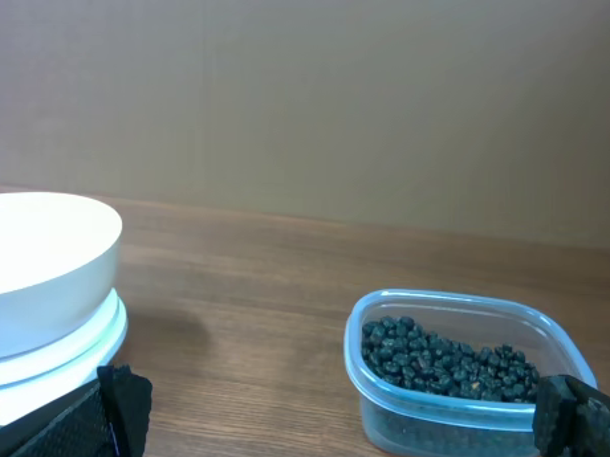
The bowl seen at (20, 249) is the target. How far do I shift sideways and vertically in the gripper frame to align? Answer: 0.280 m to the left / 0.091 m down
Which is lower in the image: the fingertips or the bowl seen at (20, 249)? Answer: the fingertips
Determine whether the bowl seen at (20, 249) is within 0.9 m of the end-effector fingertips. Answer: yes
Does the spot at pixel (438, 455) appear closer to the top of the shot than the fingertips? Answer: no
